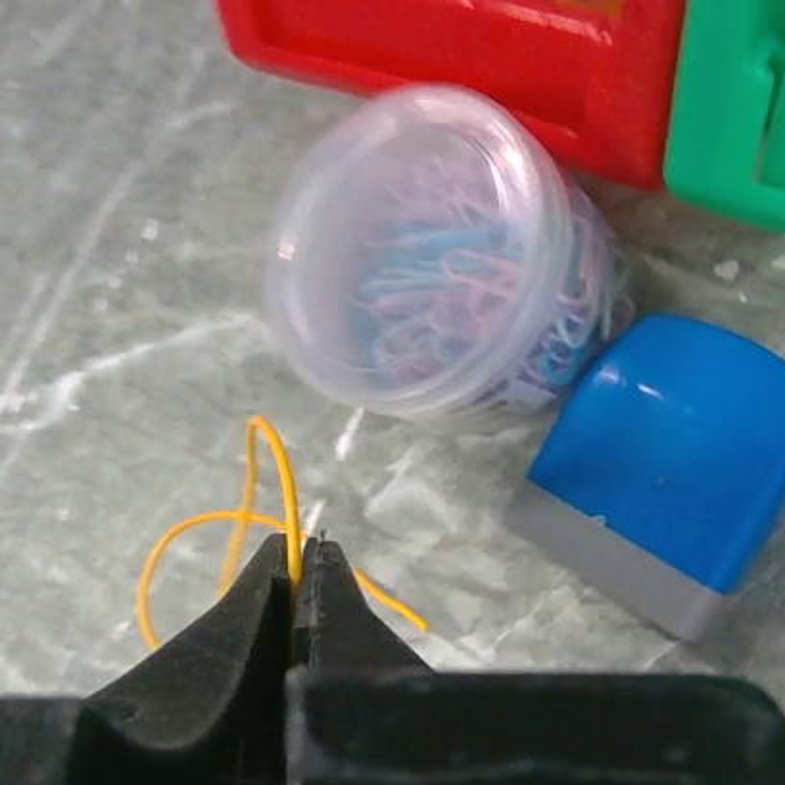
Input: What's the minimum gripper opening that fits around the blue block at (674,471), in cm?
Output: 4.2 centimeters
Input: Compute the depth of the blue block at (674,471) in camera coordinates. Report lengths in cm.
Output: 15.0 centimeters
